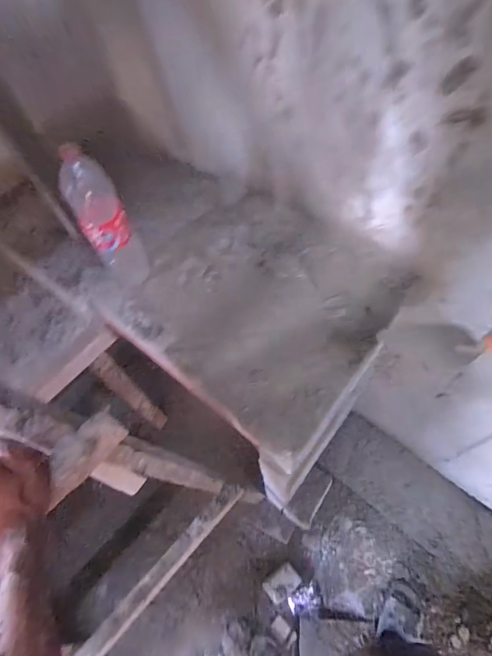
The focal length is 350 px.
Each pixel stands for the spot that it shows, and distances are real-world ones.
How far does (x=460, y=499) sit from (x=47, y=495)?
4.869 feet

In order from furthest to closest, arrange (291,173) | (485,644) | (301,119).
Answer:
(485,644) > (291,173) > (301,119)

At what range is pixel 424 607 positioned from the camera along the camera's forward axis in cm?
122.3

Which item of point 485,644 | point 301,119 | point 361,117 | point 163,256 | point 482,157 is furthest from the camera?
point 485,644

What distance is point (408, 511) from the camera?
1353 millimetres

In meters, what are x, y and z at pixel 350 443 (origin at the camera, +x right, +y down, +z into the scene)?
(0.431, 0.475, 1.448)

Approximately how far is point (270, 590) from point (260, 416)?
3.330 feet

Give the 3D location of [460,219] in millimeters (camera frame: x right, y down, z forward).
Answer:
(380, -193, 622)

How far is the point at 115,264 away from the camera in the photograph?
2.643 feet

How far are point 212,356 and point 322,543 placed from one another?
1.034m

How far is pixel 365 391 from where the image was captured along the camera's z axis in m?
1.353

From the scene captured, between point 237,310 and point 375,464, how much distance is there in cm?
103.6

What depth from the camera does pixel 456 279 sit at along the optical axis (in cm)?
70.5

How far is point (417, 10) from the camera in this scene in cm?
46.6

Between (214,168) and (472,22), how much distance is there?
652mm

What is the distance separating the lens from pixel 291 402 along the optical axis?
0.653 meters

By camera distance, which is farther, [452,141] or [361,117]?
[361,117]

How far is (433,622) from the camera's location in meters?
1.208

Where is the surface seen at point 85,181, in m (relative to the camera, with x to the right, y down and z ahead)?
(-0.285, -0.261, 0.626)

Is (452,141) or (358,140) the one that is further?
(358,140)

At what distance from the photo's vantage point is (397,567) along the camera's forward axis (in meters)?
1.278

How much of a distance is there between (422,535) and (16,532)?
1412mm

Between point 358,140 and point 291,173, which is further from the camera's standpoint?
point 291,173
